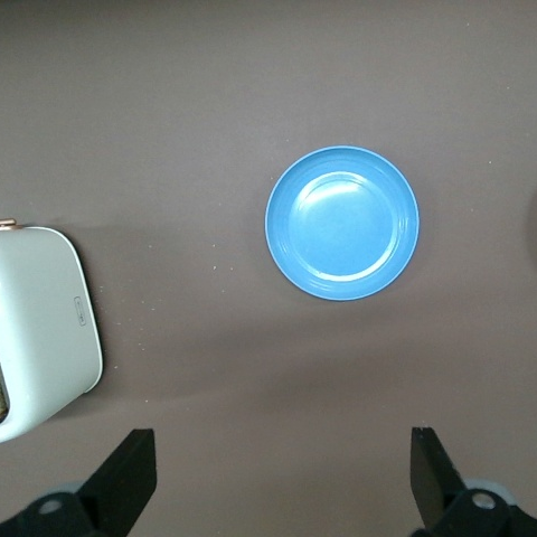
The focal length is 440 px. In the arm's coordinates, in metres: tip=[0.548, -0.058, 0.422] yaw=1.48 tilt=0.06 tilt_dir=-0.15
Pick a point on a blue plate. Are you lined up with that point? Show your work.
Blue plate: at (342, 223)
Going straight down, the gripper lands at: (306, 273)
Error right in the picture ≈ 0.049 m
Error up in the picture ≈ 0.065 m
Picture right, in the arm's axes = (cos(yaw), sin(yaw)) = (cos(1.48), sin(1.48)) = (0.091, 0.996)
Picture up, in the arm's axes = (-sin(yaw), cos(yaw)) = (-0.996, 0.091)
Move = error right × picture right + error up × picture up = 0.049 × (0.091, 0.996) + 0.065 × (-0.996, 0.091) = (-0.060, 0.055) m
Goal = tip + move = (0.548, -0.058) + (-0.060, 0.055) = (0.488, -0.003) m
Distance to move = √((-0.060)² + 0.055²) = 0.081 m
Lined up (within 0.02 m)? 0.081 ≥ 0.02, so no
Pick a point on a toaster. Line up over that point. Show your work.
Toaster: at (35, 324)
Going straight down, the gripper lands at: (306, 273)
Error right in the picture ≈ -0.288 m
Error up in the picture ≈ -0.033 m
Picture right, in the arm's axes = (cos(yaw), sin(yaw)) = (cos(1.48), sin(1.48)) = (0.091, 0.996)
Picture up, in the arm's axes = (-sin(yaw), cos(yaw)) = (-0.996, 0.091)
Move = error right × picture right + error up × picture up = -0.288 × (0.091, 0.996) + (-0.033) × (-0.996, 0.091) = (0.007, -0.290) m
Goal = tip + move = (0.548, -0.058) + (0.007, -0.290) = (0.555, -0.348) m
Distance to move = √(0.007² + (-0.290)²) = 0.290 m
Already lined up (within 0.02 m)? 0.290 ≥ 0.02, so no
